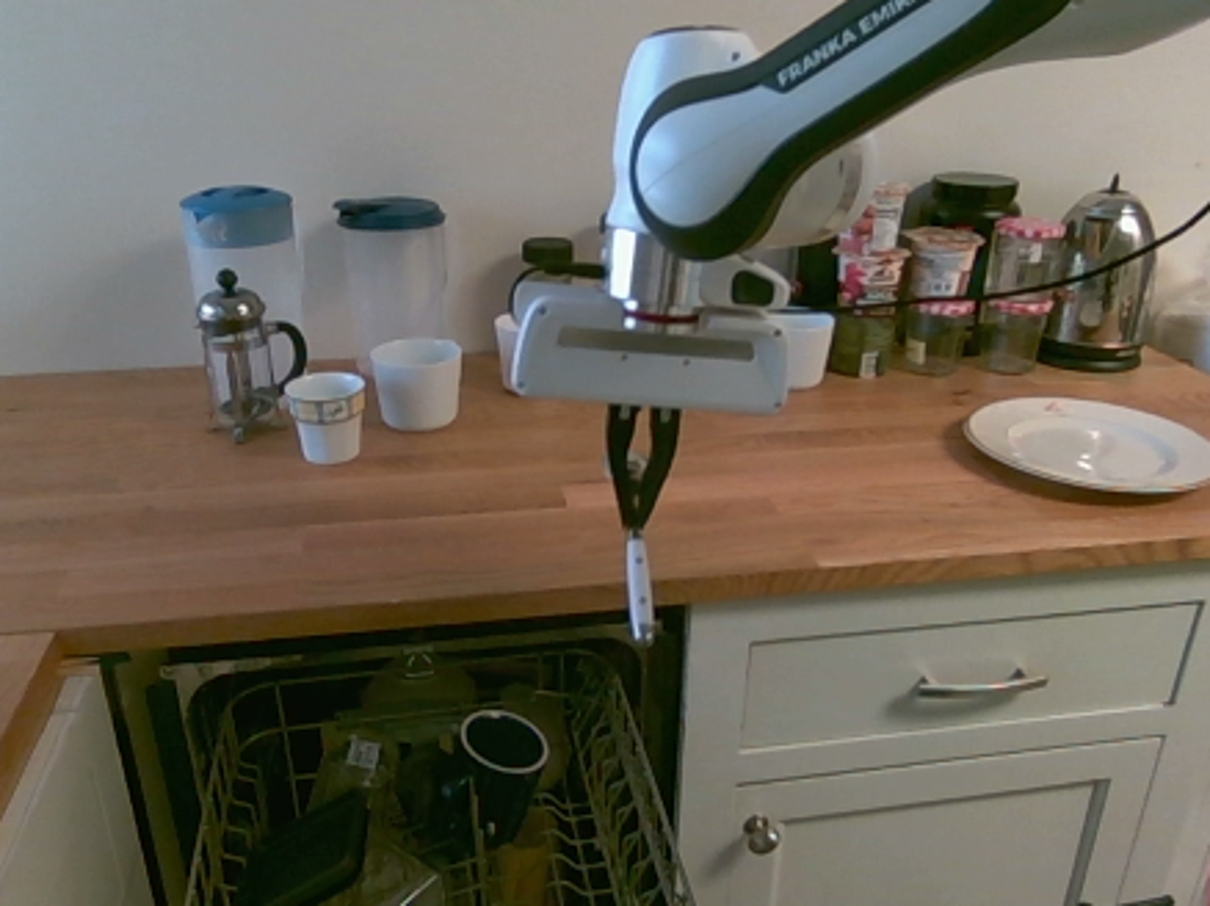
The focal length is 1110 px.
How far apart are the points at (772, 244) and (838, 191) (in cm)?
5.6
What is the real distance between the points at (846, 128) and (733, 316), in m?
0.219
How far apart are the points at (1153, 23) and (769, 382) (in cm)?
33.7
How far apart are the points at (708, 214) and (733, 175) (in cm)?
2.5
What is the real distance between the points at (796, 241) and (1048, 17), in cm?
19.6
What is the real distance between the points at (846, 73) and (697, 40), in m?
0.171
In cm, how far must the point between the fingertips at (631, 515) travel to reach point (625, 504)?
1.8
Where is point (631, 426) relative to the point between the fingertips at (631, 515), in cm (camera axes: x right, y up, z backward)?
-0.3, 6.7, 3.7
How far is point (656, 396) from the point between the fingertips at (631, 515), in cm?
10.4
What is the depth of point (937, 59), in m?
0.544
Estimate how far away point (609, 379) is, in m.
0.805
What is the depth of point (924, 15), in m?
0.543
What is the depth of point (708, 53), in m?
0.710
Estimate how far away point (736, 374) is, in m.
0.807
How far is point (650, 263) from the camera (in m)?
0.753
